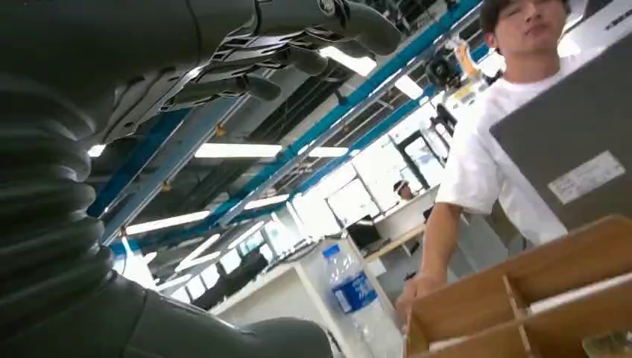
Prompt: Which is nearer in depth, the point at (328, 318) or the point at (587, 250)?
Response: point at (587, 250)

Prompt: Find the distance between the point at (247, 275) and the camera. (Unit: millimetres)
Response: 681

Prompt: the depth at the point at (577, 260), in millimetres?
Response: 254

